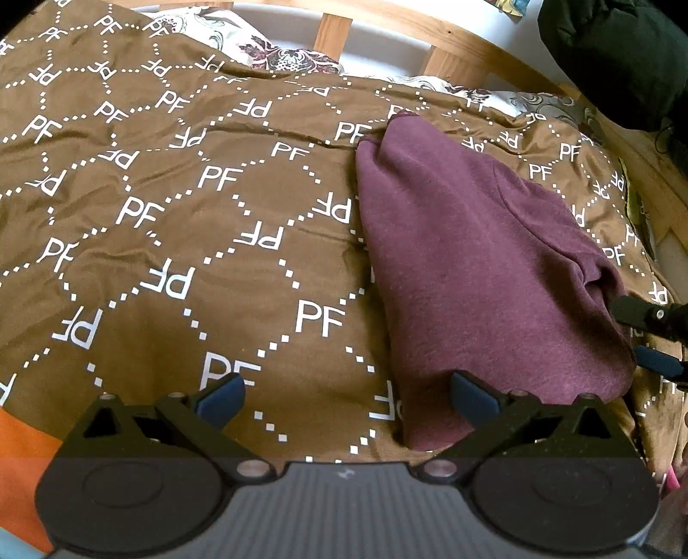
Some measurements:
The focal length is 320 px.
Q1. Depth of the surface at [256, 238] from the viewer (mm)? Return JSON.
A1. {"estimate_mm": 221}

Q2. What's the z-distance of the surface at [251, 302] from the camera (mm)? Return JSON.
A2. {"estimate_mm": 196}

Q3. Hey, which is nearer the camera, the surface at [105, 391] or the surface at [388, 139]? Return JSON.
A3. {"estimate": "surface at [105, 391]"}

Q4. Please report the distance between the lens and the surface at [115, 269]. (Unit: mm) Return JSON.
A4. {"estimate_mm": 165}

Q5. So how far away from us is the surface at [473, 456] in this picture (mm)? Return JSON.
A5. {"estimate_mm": 63}

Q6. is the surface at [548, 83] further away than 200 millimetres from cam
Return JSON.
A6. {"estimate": true}

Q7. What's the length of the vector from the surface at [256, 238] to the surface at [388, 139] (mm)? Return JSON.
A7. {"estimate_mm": 149}

